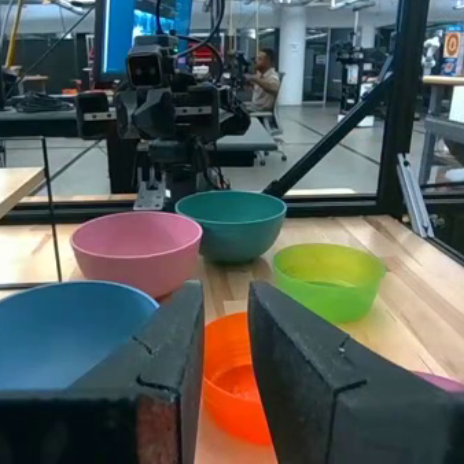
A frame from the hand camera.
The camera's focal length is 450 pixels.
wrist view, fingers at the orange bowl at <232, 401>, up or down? Down.
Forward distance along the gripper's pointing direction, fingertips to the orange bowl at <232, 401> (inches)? 5.5 in.
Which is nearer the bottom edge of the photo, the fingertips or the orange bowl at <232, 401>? The orange bowl at <232, 401>.
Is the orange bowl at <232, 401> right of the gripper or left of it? Right.
